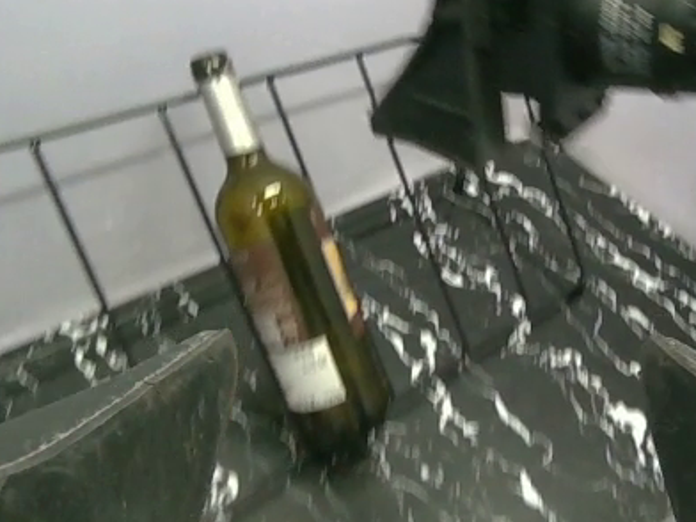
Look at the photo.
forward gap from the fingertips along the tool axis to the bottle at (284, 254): 231 mm.
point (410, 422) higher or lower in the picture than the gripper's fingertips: Lower.
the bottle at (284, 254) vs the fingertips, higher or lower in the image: Higher.
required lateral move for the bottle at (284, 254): Left.
